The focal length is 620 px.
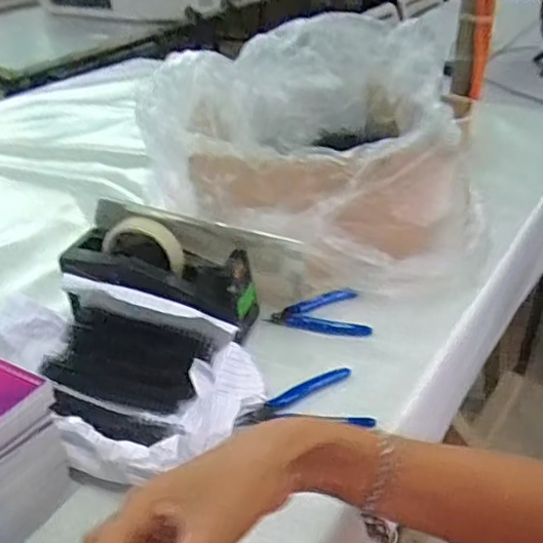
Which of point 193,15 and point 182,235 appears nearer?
point 182,235

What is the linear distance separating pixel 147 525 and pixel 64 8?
2700 mm

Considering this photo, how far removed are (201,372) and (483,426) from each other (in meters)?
1.03

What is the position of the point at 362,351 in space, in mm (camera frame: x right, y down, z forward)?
(96, 84, 644)

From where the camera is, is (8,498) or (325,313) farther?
(325,313)

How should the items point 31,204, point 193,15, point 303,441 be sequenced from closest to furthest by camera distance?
point 303,441 → point 31,204 → point 193,15

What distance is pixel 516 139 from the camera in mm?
1201

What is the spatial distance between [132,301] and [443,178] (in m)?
0.34

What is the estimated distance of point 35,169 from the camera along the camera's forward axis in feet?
3.56

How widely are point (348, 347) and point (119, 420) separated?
24.5 cm

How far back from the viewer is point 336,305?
2.296 feet

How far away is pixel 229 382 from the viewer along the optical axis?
581mm

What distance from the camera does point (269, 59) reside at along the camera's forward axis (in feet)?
2.75

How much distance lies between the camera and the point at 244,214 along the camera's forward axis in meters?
0.67

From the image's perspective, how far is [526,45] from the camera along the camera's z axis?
5.325 ft

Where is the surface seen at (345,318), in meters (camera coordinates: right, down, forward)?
(0.081, 0.052, 0.680)

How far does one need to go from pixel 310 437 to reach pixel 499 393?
1.17 meters

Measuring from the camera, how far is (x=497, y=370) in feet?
4.46

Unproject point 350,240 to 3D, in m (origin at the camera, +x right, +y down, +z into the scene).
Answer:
(0.084, -0.032, 0.668)

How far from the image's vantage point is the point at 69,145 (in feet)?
3.83

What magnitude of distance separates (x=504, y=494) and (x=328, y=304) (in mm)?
365

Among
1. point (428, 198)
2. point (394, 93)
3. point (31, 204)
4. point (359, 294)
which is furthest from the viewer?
point (31, 204)

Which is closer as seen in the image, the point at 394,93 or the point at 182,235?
the point at 182,235
